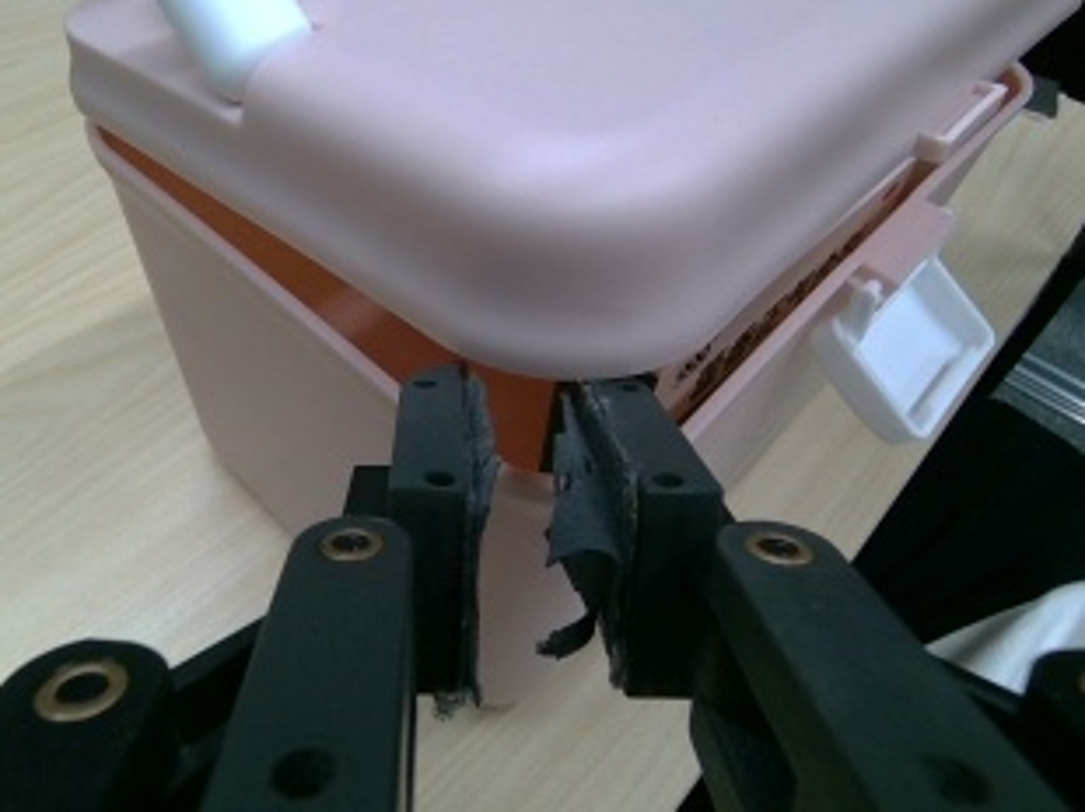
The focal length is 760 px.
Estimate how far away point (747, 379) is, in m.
0.12
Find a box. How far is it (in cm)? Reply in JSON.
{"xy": [551, 176], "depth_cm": 8.7}
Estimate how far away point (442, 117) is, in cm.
9.3
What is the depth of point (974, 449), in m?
0.35
